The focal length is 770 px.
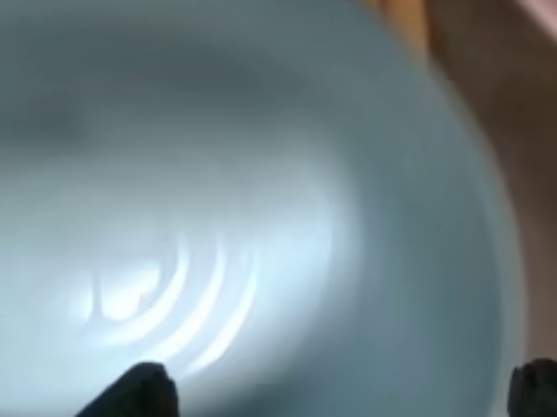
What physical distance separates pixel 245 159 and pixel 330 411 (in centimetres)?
4.6

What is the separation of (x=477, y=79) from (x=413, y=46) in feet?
0.050

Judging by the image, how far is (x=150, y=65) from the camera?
0.427 feet

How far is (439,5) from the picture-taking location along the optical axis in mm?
140

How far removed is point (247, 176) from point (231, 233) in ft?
0.037

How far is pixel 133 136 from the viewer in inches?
5.37

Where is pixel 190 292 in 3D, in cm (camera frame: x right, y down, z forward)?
(-1.6, 1.5, 14.6)

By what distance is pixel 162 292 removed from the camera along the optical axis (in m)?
0.146

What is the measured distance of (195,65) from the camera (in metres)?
0.130

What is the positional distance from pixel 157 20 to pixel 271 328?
6.1cm

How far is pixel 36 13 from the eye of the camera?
0.121 meters

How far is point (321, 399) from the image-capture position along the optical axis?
139mm

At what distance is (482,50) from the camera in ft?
0.472

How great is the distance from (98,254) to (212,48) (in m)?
0.044

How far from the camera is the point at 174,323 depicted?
148 mm

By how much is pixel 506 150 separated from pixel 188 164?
0.063m

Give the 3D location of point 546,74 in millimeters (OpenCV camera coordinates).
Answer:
(53, -26, 147)

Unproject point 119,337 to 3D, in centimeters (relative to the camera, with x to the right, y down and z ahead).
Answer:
(-2.9, 2.3, 14.8)
